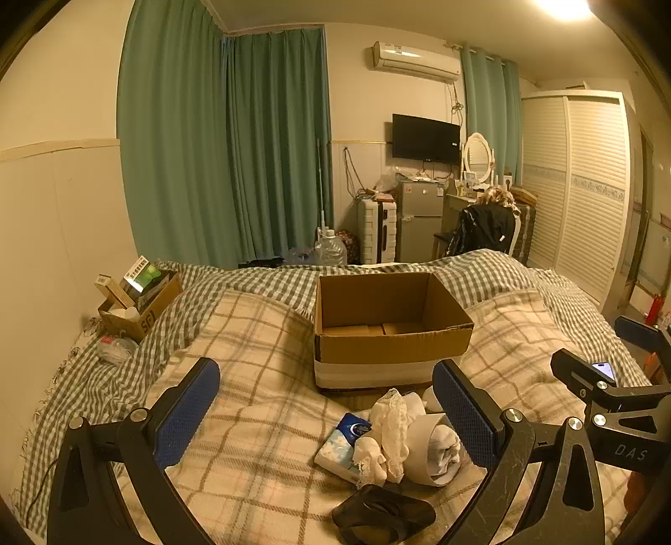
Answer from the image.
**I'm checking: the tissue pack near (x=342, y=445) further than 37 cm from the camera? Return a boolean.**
False

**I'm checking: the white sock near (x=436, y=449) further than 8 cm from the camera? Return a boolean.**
True

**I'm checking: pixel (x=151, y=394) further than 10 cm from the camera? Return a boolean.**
True

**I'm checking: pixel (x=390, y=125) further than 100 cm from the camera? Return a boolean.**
True

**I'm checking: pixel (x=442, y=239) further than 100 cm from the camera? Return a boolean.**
True

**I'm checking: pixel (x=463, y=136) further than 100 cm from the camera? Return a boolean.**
True

